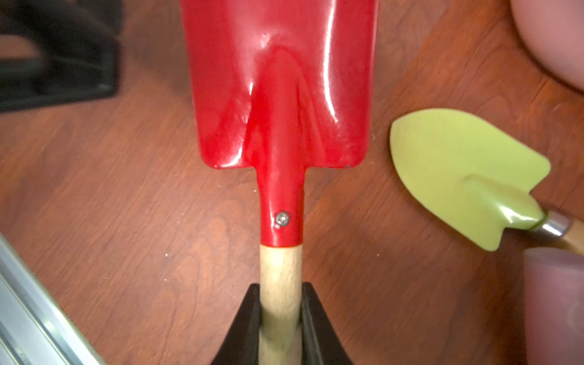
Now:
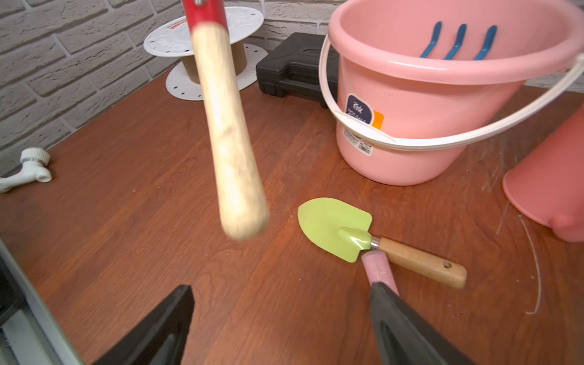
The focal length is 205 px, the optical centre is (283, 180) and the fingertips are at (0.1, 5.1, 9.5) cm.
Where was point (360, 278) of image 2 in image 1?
[490, 270]
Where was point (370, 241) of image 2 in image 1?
[542, 219]
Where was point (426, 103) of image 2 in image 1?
out of view
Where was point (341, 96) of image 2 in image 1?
out of view
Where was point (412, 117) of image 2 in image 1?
out of view
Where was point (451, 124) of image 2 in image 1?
out of view
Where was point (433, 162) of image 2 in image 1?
out of view
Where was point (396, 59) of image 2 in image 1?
out of view
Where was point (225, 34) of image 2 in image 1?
out of view
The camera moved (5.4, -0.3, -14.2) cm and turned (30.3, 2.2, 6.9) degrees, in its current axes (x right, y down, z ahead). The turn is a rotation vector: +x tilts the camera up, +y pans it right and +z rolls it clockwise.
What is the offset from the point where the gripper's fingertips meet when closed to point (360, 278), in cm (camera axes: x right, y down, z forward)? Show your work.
In image 1: (490, 270)
Lens distortion: small
Corrected for the turn = (490, 270) rotated by (-30.3, -2.2, -6.9) degrees = (586, 404)
Shift in x = 586 - 360 = 226 px
Pixels from centre = 586 - 283 = 303 px
Depth = (focal length × move right - pixels from centre × move ahead) / shift = (205 × 5.4 - 303 × (-14.2)) / 226 = (1107 - (-4302.6)) / 226 = 5409.6 / 226 = 23.9 cm
Right of the camera ≈ 9.1 cm
Down from the camera ≈ 10.7 cm
Offset = (right, down, depth) - fingertips = (9.1, 10.7, 23.9) - (0.1, 5.1, 9.5) = (9.0, 5.6, 14.4) cm
Would closing now pinch that exact spot? no
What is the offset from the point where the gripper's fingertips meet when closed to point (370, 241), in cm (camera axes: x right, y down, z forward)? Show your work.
In image 1: (542, 219)
Lens distortion: small
Corrected for the turn = (542, 219) rotated by (-30.3, -2.2, -6.9) degrees = (589, 309)
Shift in x = 589 - 370 = 219 px
Pixels from centre = 589 - 283 = 306 px
Depth = (focal length × move right - pixels from centre × move ahead) / shift = (205 × 5.4 - 306 × (-14.2)) / 219 = (1107 - (-4345.2)) / 219 = 5452.2 / 219 = 24.9 cm
Right of the camera ≈ 10.7 cm
Down from the camera ≈ 6.9 cm
Offset = (right, down, depth) - fingertips = (10.7, 6.9, 24.9) - (0.1, 5.1, 9.5) = (10.6, 1.8, 15.4) cm
Would closing now pinch that exact spot? no
